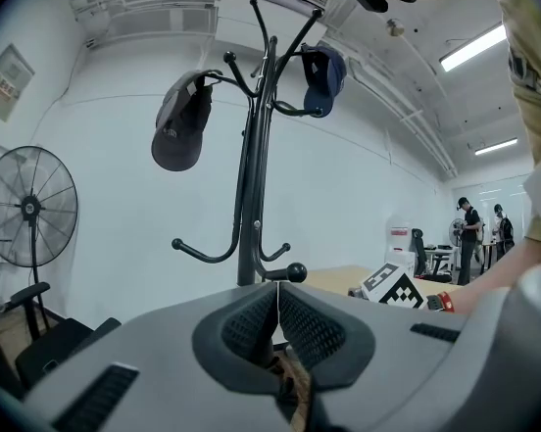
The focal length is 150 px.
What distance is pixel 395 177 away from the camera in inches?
69.98

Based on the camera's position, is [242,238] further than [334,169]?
No

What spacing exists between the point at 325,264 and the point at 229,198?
1.024 meters

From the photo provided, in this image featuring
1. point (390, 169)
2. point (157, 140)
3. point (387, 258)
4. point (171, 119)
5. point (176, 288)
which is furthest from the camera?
point (390, 169)

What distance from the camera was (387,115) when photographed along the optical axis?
1872mm

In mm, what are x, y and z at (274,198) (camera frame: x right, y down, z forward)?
(35, -144, 1199)

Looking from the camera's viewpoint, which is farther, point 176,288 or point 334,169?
point 334,169

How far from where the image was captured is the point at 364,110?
1.698 meters

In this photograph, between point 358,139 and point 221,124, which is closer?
point 221,124

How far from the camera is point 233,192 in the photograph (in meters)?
1.101

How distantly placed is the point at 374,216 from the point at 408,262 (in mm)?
671

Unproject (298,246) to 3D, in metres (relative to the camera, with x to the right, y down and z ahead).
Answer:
(0.235, 0.259, 1.231)

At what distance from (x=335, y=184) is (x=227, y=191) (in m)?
1.035

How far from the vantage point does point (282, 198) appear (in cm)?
122.0

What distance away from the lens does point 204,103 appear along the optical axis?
331 mm

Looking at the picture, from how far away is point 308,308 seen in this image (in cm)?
7.6

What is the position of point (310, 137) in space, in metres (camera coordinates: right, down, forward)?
(0.397, -0.793, 1.357)

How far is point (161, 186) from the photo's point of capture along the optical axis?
36.90 inches

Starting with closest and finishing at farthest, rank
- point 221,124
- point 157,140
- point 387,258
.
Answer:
point 157,140 → point 221,124 → point 387,258

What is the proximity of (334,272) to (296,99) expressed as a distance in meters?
1.795

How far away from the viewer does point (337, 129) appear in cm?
148.6

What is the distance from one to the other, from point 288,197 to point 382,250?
4.659 feet

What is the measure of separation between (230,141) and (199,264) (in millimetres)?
983
